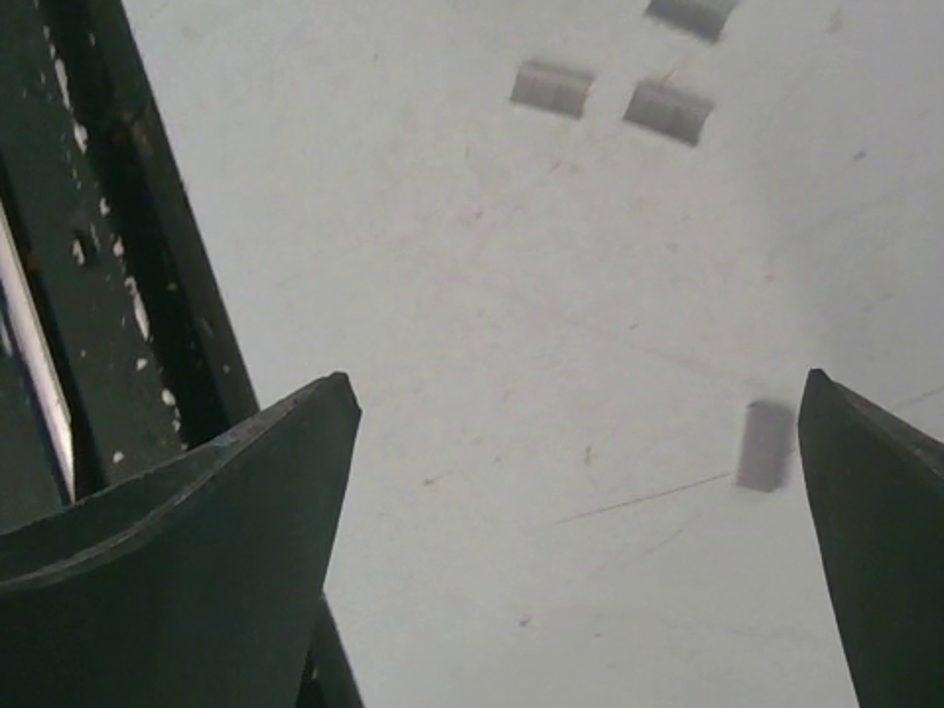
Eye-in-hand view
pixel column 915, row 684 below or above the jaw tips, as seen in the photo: below
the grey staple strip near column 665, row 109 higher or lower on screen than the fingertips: higher
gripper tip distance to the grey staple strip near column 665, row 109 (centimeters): 16.0
